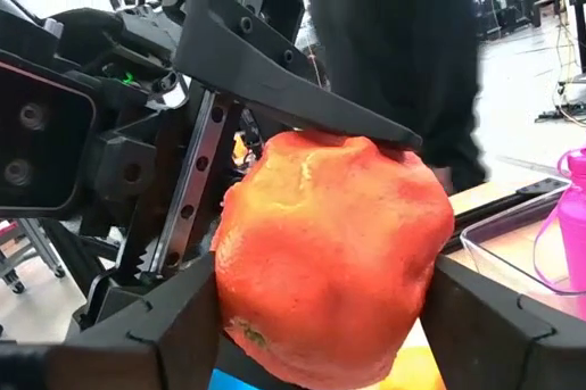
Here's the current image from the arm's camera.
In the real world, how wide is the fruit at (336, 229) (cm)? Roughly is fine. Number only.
5

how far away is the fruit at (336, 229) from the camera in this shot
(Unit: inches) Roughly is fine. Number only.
3

